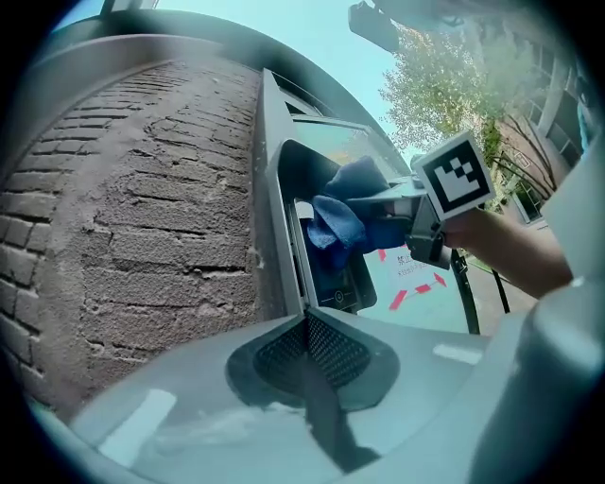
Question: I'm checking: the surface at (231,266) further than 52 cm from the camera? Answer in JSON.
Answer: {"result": false}

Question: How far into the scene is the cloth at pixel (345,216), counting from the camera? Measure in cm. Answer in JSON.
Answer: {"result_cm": 17.9}

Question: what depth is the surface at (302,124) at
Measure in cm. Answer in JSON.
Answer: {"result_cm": 92.6}

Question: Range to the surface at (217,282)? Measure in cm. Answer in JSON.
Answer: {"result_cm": 21.9}

